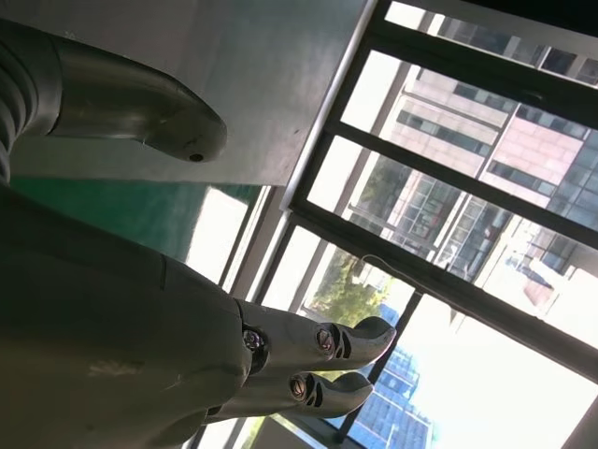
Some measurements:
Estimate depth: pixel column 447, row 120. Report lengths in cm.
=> 233.3 centimeters
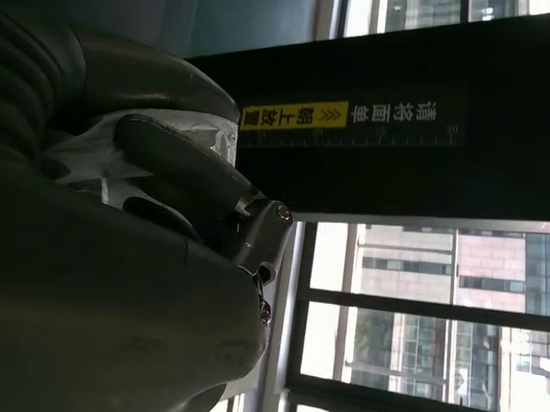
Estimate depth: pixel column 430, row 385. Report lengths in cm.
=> 210.1 centimeters
